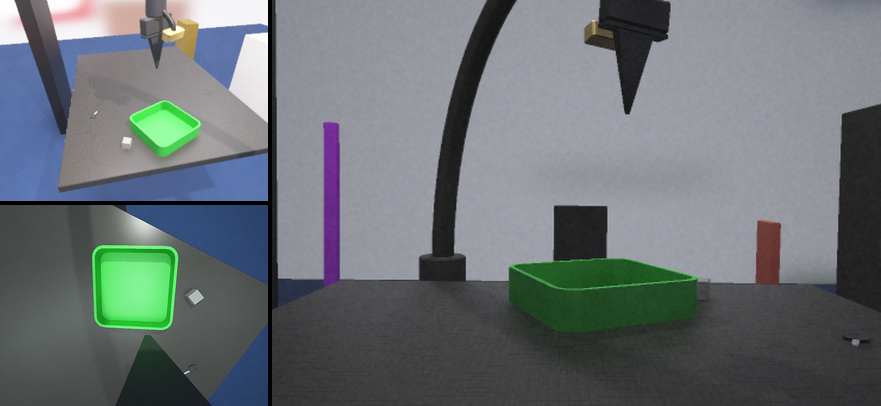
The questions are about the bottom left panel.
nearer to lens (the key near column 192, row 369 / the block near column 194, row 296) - the block
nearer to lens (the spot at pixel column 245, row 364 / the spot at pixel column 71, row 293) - the spot at pixel column 71, row 293
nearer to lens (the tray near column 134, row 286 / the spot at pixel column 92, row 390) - the tray near column 134, row 286
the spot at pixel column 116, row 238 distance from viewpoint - 333 millimeters
